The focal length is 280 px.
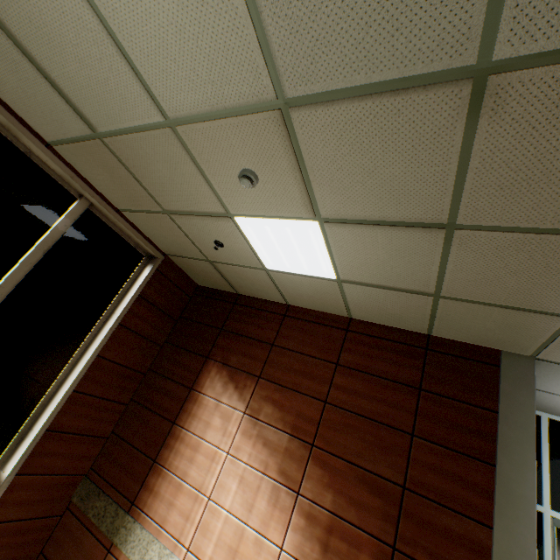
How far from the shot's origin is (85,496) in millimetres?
3871

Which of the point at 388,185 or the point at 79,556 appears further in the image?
the point at 79,556

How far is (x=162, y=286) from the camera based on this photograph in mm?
4727

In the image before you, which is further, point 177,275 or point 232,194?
point 177,275

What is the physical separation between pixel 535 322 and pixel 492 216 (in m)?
1.43

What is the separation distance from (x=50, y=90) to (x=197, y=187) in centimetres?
139

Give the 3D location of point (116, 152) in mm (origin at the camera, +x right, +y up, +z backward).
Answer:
(-1614, 1259, -2770)

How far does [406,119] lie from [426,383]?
291 cm

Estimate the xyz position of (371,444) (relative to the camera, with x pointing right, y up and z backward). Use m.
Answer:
(1.02, -1.83, -3.13)

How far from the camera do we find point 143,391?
453 cm

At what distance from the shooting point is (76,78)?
84.7 inches

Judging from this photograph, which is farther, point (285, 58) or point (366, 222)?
point (366, 222)

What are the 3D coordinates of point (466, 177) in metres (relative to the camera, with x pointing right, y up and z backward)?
(1.10, 0.61, -1.65)

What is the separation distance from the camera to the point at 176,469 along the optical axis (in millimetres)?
3689

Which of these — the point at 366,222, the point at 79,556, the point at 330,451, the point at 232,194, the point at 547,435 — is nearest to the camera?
the point at 366,222

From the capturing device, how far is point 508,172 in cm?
154

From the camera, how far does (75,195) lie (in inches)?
141

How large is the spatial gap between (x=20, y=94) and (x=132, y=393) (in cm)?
405

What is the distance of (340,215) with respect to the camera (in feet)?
7.63

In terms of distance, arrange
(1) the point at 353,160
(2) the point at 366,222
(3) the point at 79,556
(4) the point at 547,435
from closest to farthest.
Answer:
1. (1) the point at 353,160
2. (2) the point at 366,222
3. (3) the point at 79,556
4. (4) the point at 547,435

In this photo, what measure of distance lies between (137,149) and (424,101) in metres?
2.39

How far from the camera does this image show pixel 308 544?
9.33 ft

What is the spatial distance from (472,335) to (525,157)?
2.29m
